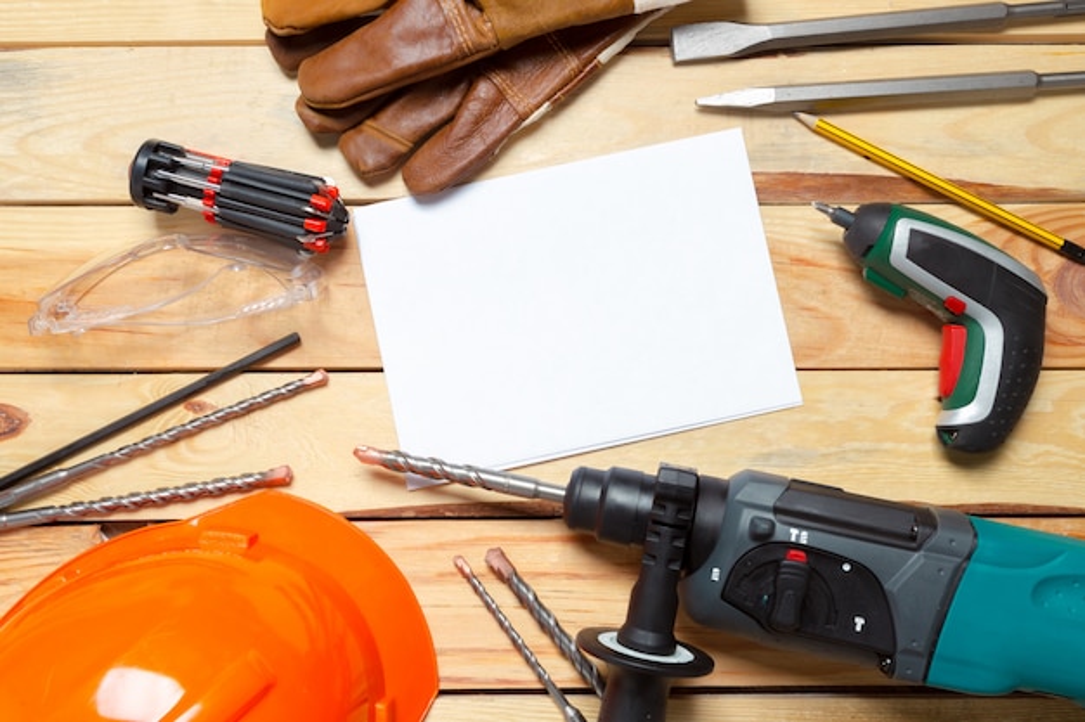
(1) Where along the depth axis is the green and black power drill located at (966, 310), counting from the camera in cm? A rough figure will do.
Solution: 76
(2) how far is it the screwdriver bit holder located at (240, 194) to the green and black power drill located at (966, 310)
[cm] A rough figure will do.
Solution: 37
(3) If I'm looking through this camera, how far away is the brown leather work glove located at (472, 106) in cm? A rough figure will do.
Solution: 79
(4) What is the distance between the camera and the screwdriver bit holder in cm? A rough figure will do.
Solution: 76
